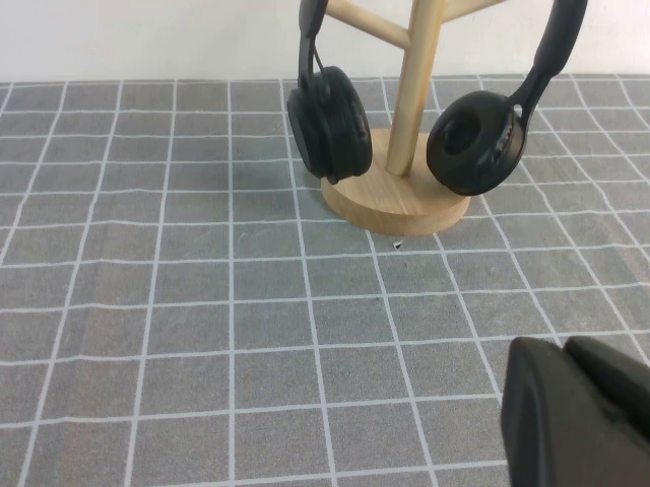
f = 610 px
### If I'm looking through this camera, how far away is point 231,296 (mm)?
Approximately 381 millimeters.

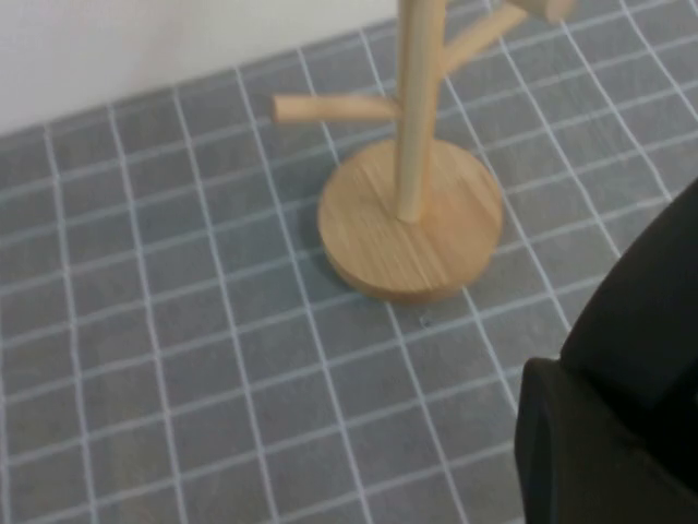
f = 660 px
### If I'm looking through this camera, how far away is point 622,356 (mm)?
Approximately 106 millimeters.

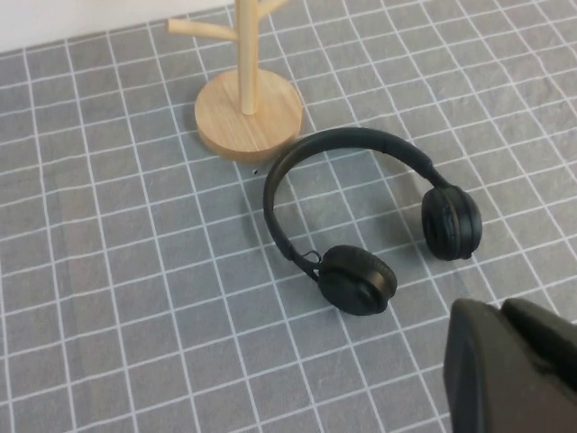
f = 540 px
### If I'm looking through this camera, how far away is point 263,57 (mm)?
Approximately 649 millimeters.

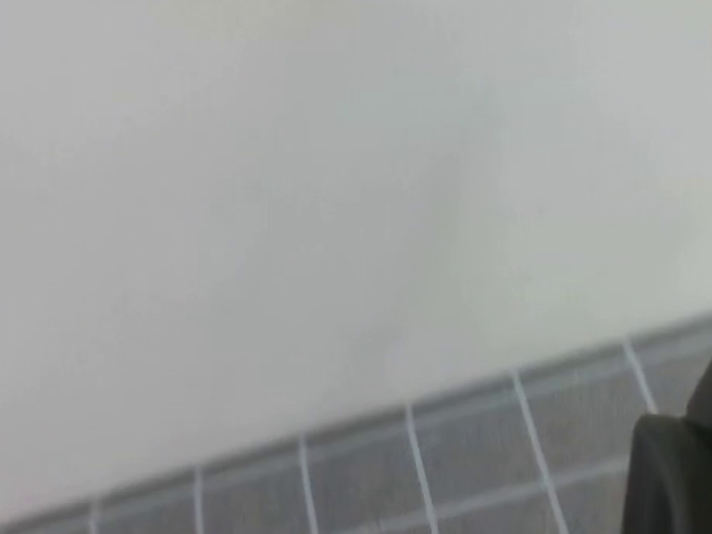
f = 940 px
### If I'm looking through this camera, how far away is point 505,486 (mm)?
Approximately 377 millimeters.

